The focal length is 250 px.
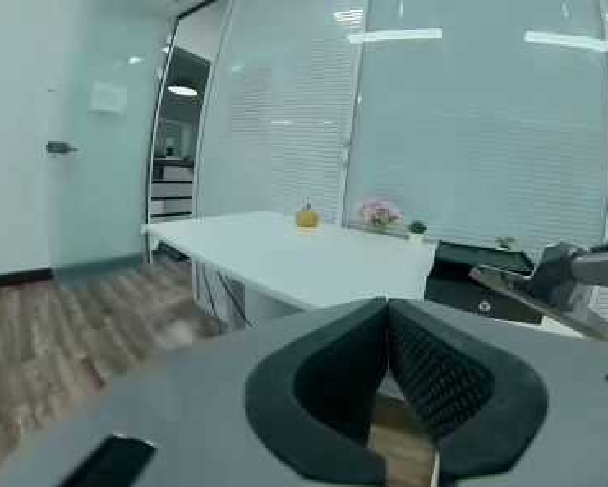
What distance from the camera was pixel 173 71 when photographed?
2.040m

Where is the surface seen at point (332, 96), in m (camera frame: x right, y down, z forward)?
(0.104, -0.667, 1.005)

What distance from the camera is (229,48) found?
1387 mm

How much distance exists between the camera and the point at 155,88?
1.987 m

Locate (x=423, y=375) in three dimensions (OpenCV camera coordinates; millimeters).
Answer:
(39, 50, 81)

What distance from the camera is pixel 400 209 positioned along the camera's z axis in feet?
3.057

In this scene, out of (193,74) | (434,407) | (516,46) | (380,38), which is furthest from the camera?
(193,74)

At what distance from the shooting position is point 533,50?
0.467 metres

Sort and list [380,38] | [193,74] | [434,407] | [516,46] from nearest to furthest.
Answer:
[434,407] → [516,46] → [380,38] → [193,74]

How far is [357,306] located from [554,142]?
0.994 m

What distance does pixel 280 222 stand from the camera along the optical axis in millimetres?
1089

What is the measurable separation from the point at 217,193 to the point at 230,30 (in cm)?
113.3

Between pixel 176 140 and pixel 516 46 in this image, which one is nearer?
pixel 516 46

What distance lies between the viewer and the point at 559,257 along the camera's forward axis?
167 mm

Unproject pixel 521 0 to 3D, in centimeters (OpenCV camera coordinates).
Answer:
(80.4, -93.6, 41.6)

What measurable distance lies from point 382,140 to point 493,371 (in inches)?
39.88

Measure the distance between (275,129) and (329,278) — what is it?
951 millimetres

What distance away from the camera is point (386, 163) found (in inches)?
36.40

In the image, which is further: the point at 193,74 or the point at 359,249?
the point at 193,74

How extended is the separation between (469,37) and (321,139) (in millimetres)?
793

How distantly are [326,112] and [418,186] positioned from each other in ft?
1.810

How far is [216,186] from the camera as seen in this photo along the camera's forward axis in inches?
62.09

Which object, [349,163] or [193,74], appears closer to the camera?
[349,163]
